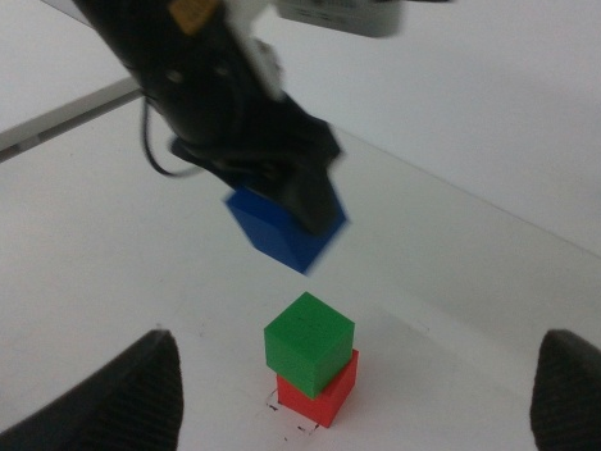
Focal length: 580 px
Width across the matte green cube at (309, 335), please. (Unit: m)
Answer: 0.065 m
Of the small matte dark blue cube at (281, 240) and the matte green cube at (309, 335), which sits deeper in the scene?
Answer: the matte green cube
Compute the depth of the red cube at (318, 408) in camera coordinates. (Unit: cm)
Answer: 47.2 cm
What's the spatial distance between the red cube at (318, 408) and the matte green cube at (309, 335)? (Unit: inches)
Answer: 3.1 in
